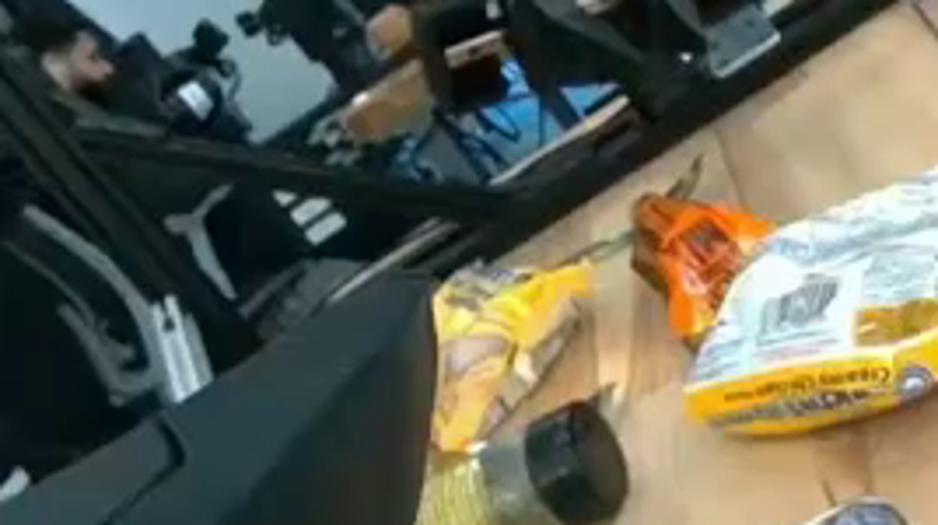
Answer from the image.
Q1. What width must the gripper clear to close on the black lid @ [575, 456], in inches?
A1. The black lid @ [575, 456] measures 1.5 in across.

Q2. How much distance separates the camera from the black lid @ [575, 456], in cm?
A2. The black lid @ [575, 456] lies at roughly 43.9 cm from the camera.

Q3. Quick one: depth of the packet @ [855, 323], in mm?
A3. The packet @ [855, 323] has a depth from the camera of 388 mm.

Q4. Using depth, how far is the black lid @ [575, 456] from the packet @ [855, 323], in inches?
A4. The estimated distance from the packet @ [855, 323] to the black lid @ [575, 456] is 4.9 in.

